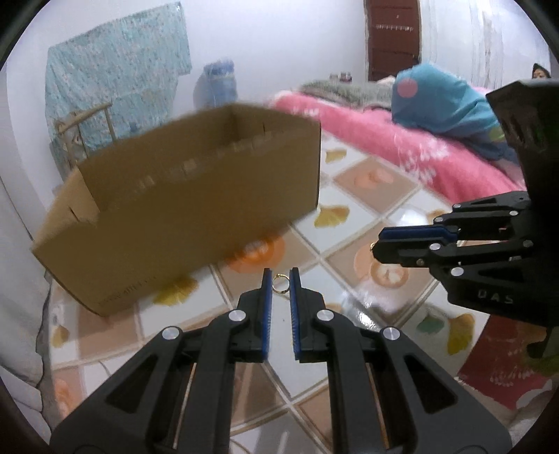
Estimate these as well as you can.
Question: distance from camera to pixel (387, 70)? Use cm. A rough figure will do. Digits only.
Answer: 210

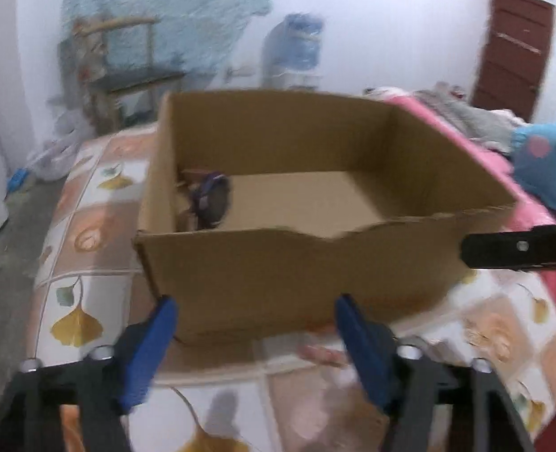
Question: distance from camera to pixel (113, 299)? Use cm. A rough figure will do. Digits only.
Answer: 19

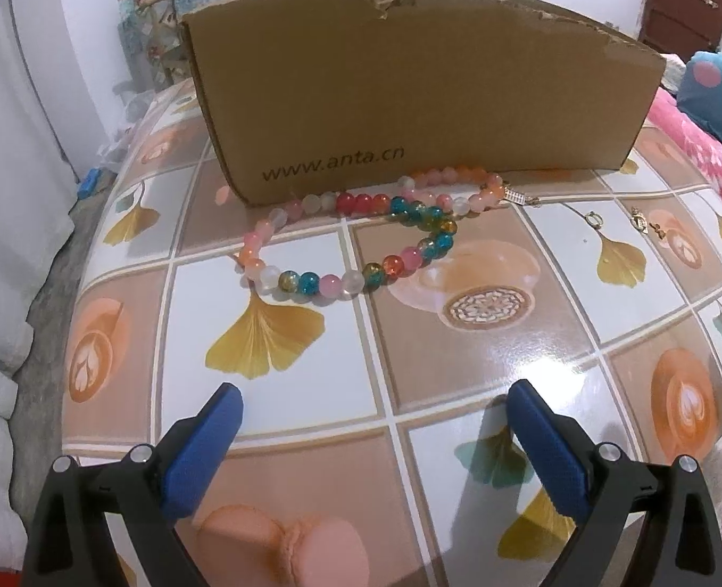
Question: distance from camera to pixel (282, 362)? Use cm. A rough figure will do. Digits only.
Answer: 12

